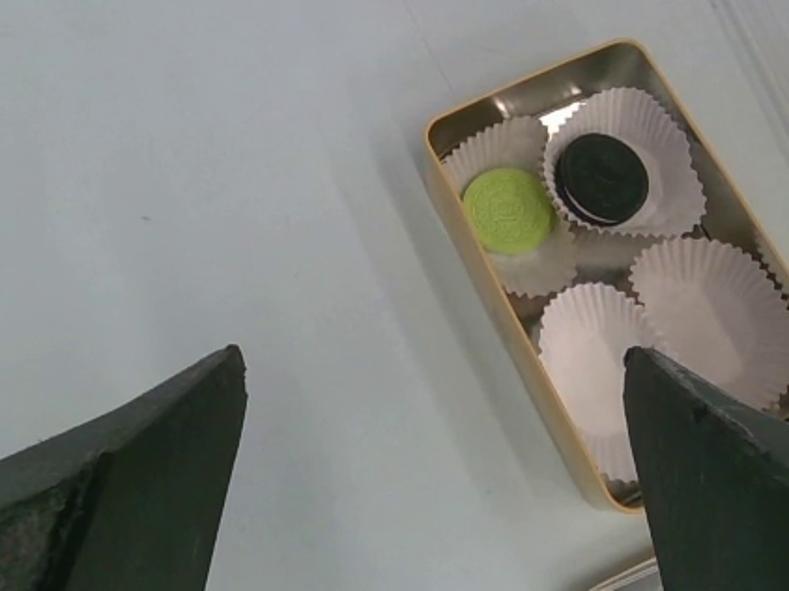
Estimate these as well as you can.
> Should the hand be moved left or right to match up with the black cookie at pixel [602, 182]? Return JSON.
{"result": "right"}
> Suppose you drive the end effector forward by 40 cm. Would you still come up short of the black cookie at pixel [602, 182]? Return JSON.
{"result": false}
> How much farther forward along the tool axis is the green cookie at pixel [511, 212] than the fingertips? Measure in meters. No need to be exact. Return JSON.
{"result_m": 0.17}
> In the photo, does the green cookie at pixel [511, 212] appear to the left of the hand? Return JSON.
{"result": false}
